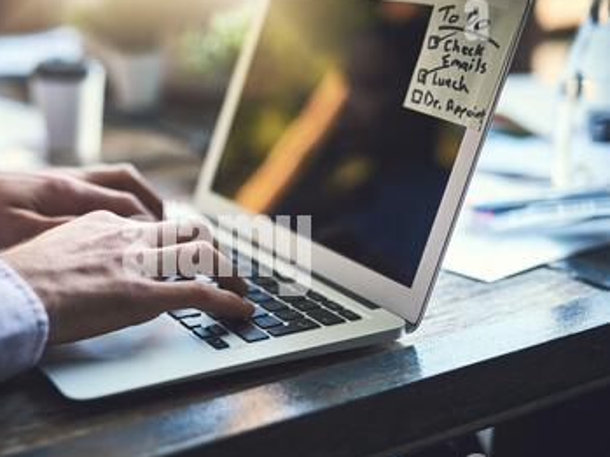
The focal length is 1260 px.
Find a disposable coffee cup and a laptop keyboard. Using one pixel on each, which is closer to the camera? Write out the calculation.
Disposable coffee cup: at (70, 109), depth ≈ 137.6 cm
Laptop keyboard: at (268, 316), depth ≈ 86.7 cm
Compare the depths: 86.7 < 137.6
Closer: laptop keyboard
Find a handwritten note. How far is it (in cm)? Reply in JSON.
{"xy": [458, 63], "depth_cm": 88.6}
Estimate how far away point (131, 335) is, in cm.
83.5
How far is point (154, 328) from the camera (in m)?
0.85
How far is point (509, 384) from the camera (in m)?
0.86
